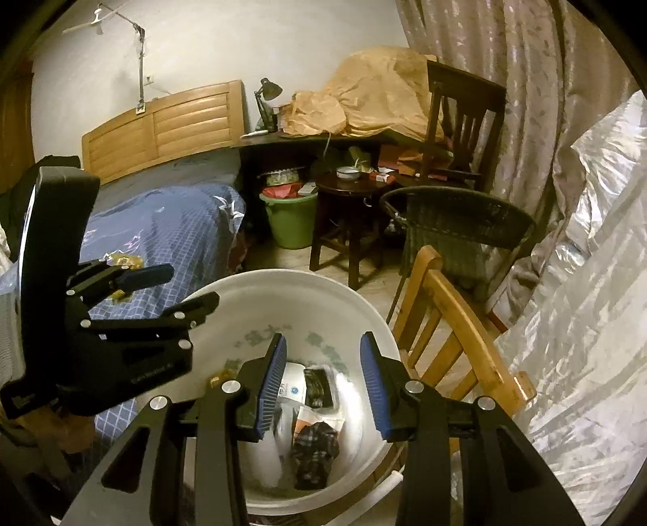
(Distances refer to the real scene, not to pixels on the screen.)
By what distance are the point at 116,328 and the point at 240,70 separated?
2.00 m

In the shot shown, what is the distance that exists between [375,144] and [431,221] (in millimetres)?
828

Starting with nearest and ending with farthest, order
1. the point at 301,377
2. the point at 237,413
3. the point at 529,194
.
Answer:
1. the point at 237,413
2. the point at 301,377
3. the point at 529,194

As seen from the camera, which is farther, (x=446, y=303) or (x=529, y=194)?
(x=529, y=194)

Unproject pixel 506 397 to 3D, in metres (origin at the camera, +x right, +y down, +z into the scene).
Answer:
(0.171, 0.114, 0.165)

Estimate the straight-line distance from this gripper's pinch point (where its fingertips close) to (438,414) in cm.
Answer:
7.6

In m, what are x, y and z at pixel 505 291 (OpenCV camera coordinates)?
(0.742, 0.066, 0.815)

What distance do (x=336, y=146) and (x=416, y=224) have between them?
0.79 meters

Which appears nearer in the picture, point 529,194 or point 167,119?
point 529,194

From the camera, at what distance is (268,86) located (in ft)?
3.82

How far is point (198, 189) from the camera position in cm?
72.7

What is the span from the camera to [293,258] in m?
1.30

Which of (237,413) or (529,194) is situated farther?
(529,194)

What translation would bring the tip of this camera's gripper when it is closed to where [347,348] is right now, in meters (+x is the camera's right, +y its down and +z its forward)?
(0.030, 0.057, 0.180)

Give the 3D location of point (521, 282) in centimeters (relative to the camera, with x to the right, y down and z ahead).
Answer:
(75.3, 2.4, 72.6)

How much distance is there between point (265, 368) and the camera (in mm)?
92

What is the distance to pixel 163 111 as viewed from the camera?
49.60 inches

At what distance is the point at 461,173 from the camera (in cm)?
89.4

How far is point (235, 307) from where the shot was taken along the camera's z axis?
301 mm

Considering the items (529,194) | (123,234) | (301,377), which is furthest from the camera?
(529,194)

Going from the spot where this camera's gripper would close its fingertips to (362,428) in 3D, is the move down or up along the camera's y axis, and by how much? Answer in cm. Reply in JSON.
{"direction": "down", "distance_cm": 16.2}

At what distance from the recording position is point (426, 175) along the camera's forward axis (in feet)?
2.97

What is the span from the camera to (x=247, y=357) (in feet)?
1.17

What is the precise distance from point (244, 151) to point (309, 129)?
38.3cm

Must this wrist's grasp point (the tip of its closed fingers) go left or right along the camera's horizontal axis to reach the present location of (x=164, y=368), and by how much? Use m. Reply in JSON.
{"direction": "left", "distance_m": 0.082}

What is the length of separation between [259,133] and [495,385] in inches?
66.70

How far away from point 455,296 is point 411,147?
100.9cm
